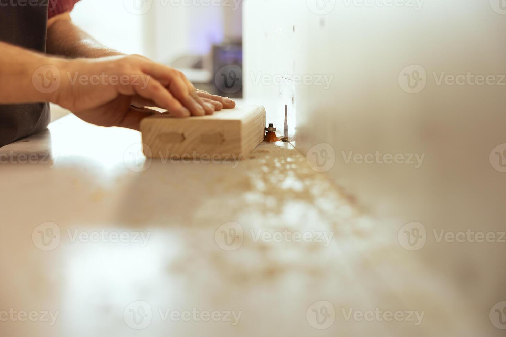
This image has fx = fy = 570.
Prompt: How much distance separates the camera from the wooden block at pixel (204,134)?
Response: 57.6 cm

